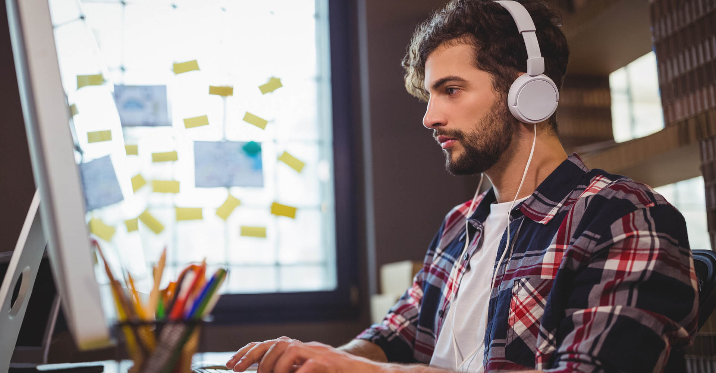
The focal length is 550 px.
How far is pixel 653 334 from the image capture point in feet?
2.09

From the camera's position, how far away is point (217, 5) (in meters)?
2.41

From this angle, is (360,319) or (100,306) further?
(360,319)

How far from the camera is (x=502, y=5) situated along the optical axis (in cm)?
108

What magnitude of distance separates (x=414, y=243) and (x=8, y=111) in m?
1.66

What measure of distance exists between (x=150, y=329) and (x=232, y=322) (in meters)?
1.89

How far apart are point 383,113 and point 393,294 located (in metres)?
0.79

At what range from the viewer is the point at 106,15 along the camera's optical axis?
2285mm

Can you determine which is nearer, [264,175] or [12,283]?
[12,283]

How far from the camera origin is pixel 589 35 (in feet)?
5.06

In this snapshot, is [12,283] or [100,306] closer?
[100,306]

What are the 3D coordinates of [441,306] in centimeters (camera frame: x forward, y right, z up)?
(106, 16, -23)

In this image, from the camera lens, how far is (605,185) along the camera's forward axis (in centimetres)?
84

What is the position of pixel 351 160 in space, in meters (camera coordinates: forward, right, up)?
(2.44, -0.03, 0.11)

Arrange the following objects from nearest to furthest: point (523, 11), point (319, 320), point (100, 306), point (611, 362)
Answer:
point (100, 306)
point (611, 362)
point (523, 11)
point (319, 320)

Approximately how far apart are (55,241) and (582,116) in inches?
62.8

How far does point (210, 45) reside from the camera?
93.4 inches

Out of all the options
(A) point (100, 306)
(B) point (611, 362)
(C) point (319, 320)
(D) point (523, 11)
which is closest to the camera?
(A) point (100, 306)

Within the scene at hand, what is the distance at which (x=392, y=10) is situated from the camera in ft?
7.77

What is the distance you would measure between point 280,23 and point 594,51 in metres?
1.41

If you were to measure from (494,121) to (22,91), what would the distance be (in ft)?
2.81

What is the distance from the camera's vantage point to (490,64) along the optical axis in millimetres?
1079

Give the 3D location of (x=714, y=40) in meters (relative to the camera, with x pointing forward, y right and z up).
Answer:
(1.17, 0.76, 0.31)
